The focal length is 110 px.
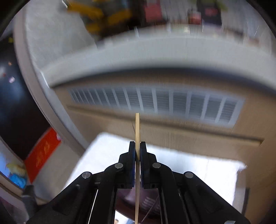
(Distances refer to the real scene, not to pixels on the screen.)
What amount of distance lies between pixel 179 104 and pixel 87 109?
36.5 cm

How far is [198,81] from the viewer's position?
0.543ft

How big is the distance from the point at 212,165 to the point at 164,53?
335mm

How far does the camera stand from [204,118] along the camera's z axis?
0.206 meters

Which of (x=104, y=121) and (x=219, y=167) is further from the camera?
(x=104, y=121)

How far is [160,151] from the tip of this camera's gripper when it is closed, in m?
0.239

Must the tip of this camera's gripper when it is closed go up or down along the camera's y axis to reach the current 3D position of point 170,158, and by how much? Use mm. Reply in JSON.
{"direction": "down", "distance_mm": 97}

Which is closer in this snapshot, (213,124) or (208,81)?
(208,81)

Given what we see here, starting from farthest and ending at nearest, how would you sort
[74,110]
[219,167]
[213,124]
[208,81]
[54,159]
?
[54,159] > [74,110] > [219,167] > [213,124] > [208,81]

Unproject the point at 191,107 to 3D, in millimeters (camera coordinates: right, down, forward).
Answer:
(116, -21, 206)

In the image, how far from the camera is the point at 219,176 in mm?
210

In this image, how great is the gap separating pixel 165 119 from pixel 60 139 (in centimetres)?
161.6

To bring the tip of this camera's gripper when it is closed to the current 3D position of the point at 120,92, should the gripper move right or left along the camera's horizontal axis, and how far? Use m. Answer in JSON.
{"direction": "left", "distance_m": 0.046}

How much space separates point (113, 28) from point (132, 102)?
341mm

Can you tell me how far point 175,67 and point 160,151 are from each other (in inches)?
10.58

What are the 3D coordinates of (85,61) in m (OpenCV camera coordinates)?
(-0.128, -0.138, 0.213)

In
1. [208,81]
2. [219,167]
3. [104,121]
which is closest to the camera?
[208,81]

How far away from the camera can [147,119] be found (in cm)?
29.3

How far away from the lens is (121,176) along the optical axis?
0.074 m

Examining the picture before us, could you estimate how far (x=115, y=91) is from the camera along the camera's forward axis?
0.908 feet

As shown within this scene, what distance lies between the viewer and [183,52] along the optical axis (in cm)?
12.5

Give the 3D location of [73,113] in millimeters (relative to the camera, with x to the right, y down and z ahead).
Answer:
(-368, -20, 532)

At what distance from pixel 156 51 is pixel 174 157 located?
30.1 cm

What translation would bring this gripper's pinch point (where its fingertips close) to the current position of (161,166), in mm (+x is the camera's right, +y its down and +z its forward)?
(18, 4, -51)

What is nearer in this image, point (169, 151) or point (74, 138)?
point (169, 151)

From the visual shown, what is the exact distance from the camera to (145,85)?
0.224 metres

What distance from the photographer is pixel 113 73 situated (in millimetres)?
239
